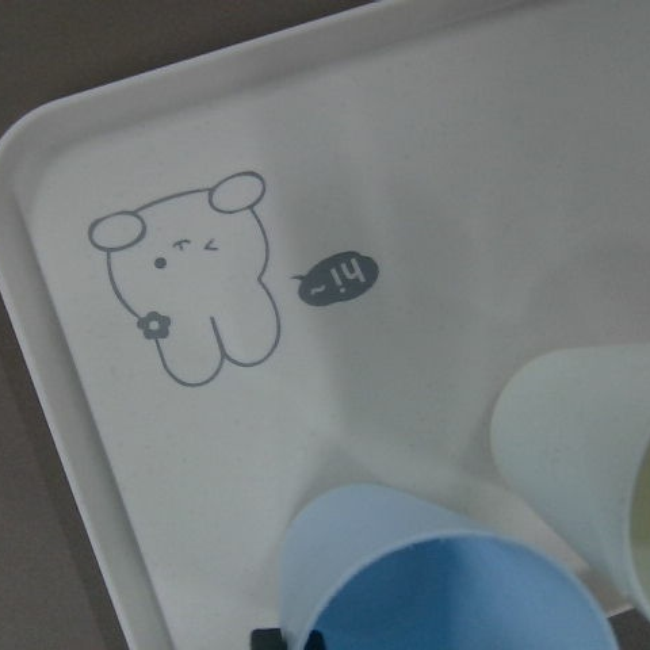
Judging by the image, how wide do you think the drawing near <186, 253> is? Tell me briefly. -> Maybe 1.9 inches.
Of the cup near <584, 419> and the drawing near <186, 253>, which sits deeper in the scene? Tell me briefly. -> The drawing is deeper.
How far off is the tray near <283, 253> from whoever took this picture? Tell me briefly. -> 8.3 inches.
